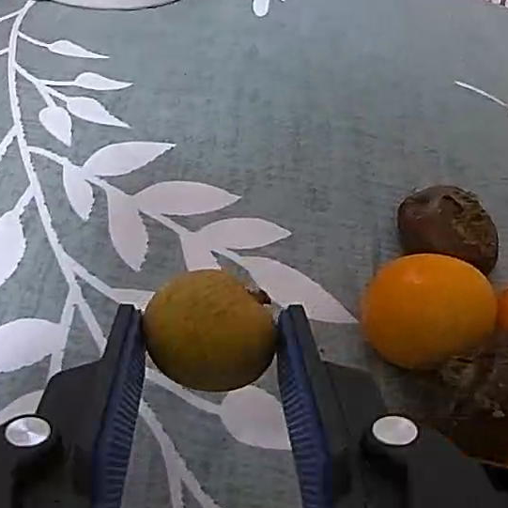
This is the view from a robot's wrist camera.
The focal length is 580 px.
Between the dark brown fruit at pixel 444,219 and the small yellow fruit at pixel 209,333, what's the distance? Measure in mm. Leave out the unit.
126
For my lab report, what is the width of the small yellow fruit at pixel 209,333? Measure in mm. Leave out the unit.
28
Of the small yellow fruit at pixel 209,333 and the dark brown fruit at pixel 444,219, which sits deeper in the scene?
dark brown fruit
